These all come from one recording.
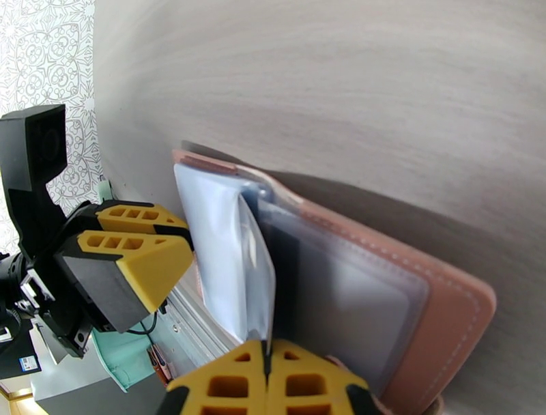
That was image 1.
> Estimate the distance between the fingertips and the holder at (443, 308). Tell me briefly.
Looks like 5.8 cm.
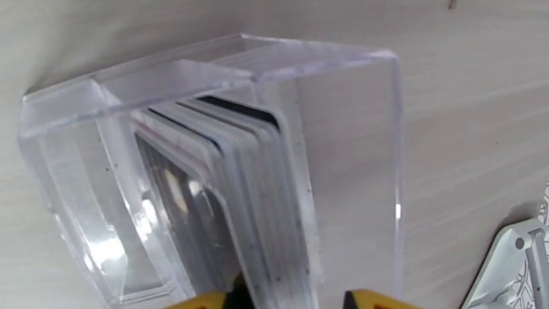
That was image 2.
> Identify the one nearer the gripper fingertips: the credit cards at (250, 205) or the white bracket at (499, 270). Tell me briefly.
Nearer: the credit cards
